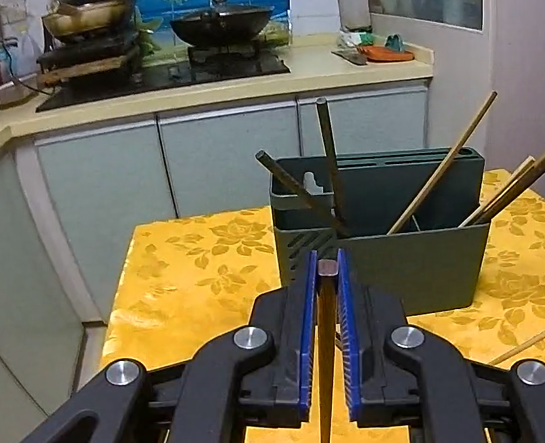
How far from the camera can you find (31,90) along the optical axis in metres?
1.15

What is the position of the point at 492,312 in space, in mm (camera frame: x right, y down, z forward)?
(238, 108, 395)

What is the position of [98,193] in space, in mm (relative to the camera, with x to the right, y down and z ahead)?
(-485, -63, 1053)

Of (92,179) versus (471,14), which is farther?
(92,179)

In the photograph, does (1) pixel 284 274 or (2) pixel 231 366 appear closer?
(2) pixel 231 366

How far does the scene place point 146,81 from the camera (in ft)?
3.53

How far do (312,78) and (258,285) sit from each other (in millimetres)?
666

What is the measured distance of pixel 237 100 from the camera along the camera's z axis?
3.231 ft

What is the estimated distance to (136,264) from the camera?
55.1 cm

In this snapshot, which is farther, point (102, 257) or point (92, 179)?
point (102, 257)

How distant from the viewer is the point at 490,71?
753 millimetres

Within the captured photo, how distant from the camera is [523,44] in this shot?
2.383ft

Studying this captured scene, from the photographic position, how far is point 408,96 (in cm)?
104.0

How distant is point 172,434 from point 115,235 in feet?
3.81

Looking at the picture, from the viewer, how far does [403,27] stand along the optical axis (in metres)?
1.11

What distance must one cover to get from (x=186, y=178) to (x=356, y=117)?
48.8 centimetres

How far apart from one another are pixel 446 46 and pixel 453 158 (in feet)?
2.39

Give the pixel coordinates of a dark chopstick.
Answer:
(325, 381)
